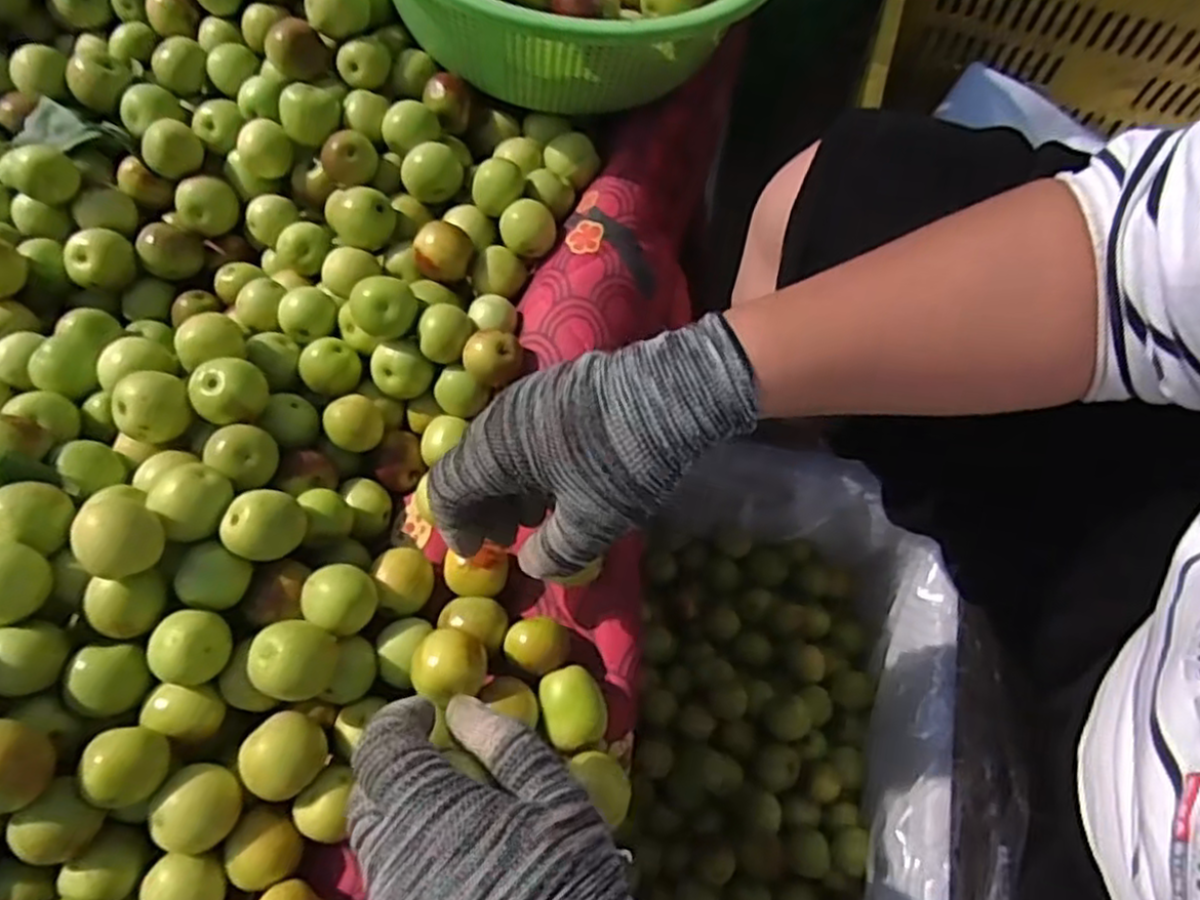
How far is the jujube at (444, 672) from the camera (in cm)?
34.3
